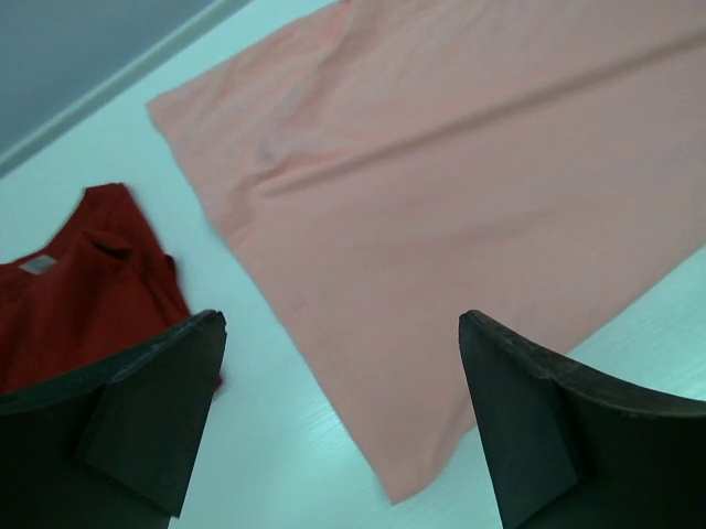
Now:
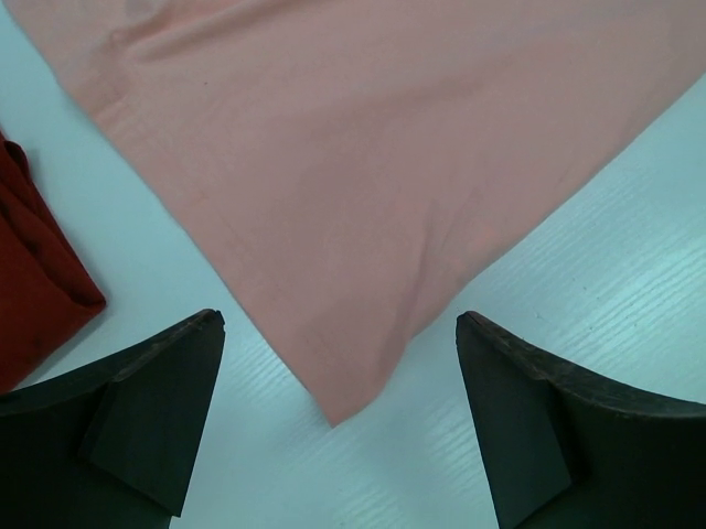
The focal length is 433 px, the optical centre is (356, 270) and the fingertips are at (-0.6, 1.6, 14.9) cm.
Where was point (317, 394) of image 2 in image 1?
[380, 473]
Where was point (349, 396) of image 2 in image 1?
[407, 479]
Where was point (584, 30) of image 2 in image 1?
[622, 186]
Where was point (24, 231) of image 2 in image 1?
[171, 323]
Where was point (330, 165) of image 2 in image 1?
[402, 285]
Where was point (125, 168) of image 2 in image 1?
[245, 277]
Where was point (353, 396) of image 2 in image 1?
[411, 479]
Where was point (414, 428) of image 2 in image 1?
[462, 514]
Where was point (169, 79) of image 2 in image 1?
[283, 212]
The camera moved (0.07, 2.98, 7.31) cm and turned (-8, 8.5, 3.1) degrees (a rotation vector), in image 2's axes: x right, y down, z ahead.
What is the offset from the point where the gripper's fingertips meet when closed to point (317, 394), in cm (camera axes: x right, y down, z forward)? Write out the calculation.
Match in image 1: (380, 473)
Lens distortion: small, but the shift is too small to rely on once the turn is undone
Depth: about 25.8 cm
Right of the camera = (x - centre x) * depth / focal length = (317 - 356) * 25.8 / 433 = -2.3 cm
Down from the camera = (y - centre y) * depth / focal length = (394 - 270) * 25.8 / 433 = 7.4 cm
Offset = (right, down, depth) - fingertips = (-2.3, 7.4, 25.8) - (-0.6, 1.6, 14.9) = (-1.7, 5.8, 10.9) cm
Between the fingers? no
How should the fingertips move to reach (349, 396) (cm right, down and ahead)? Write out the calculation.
Match in image 1: (407, 479)
Lens distortion: small, but the shift is too small to rely on once the turn is undone
Depth: about 25.6 cm
Right of the camera = (x - centre x) * depth / focal length = (349 - 356) * 25.6 / 433 = -0.4 cm
Down from the camera = (y - centre y) * depth / focal length = (396 - 270) * 25.6 / 433 = 7.4 cm
Offset = (right, down, depth) - fingertips = (-0.4, 7.4, 25.6) - (-0.6, 1.6, 14.9) = (0.2, 5.8, 10.7) cm
Between the fingers? no
